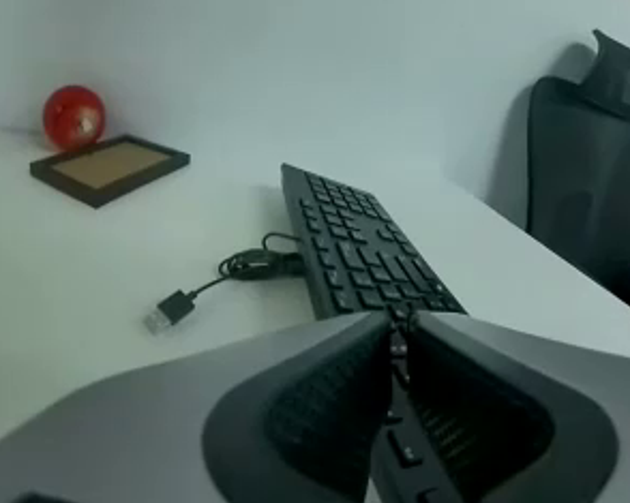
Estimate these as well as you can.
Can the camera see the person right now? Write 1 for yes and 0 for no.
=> 0
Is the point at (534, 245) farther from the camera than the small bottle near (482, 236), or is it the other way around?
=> not in the image
Depth-wise, the point at (609, 272) or the keyboard near (356, 240): which comes first?
=> keyboard near (356, 240)
Between the point at (348, 90) and the point at (352, 427), which is further from where the shot was taken?
=> point at (348, 90)
how far apart the point at (618, 159) and the point at (399, 24)
(Unit: cm)
=> 66.4
